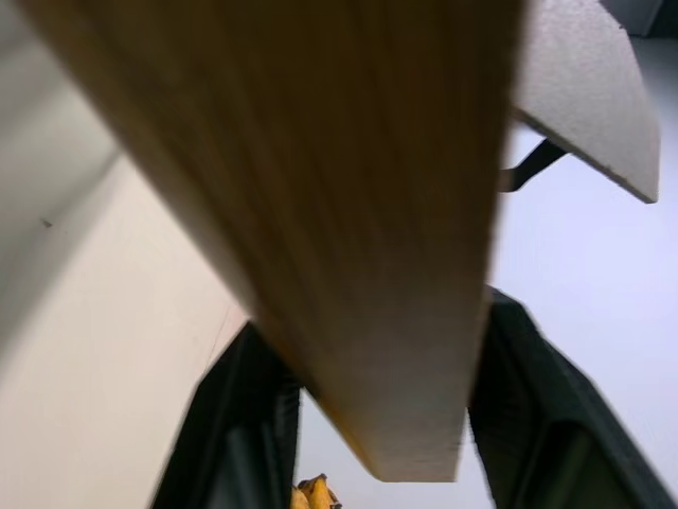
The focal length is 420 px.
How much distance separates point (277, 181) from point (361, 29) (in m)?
0.019

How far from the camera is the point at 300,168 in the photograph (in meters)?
0.047

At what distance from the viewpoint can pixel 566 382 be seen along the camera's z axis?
6.2cm

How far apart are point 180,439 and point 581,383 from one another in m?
0.061

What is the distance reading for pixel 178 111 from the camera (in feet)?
0.142

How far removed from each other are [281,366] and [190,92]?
0.044 metres

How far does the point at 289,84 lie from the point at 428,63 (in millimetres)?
13

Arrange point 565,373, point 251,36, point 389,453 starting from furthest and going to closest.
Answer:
point 389,453, point 565,373, point 251,36

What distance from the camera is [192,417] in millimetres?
65

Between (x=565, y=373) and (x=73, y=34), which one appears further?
(x=565, y=373)

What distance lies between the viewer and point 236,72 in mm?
40

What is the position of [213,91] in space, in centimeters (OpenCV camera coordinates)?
(-1.2, -1.6, 4.1)

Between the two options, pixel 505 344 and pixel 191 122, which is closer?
pixel 191 122

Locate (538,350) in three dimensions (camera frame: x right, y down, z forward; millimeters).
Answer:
(32, 15, 65)

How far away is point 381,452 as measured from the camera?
0.093 metres

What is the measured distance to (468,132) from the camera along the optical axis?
43mm

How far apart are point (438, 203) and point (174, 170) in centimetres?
3.1

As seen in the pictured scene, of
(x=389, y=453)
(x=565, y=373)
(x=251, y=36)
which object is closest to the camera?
(x=251, y=36)

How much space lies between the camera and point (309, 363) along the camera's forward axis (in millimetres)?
66

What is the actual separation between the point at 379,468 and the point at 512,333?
0.057 m

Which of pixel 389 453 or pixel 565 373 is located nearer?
pixel 565 373

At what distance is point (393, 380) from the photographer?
0.067 m

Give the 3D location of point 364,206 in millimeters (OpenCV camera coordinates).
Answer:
(4, -6, 50)
